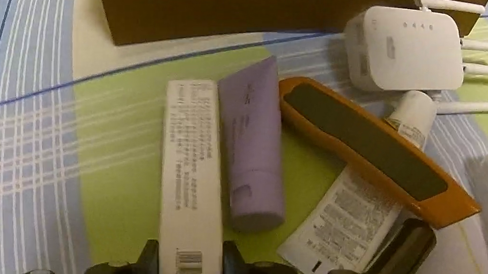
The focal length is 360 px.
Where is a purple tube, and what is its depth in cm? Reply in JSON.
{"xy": [249, 101], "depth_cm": 20.4}
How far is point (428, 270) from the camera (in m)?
0.165
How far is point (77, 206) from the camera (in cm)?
19.8
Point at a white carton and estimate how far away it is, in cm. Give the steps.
Position in the image: (191, 197)
Endpoints: (161, 201), (220, 202)
Size in the image = sqrt((220 - 161)**2 + (202 - 201)**2) = 59 px
Physical size ~ 2.5 cm
Depth = focal length * physical size / size in the image = 360 * 2.5 / 59 = 15.3 cm
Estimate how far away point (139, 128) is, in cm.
22.2
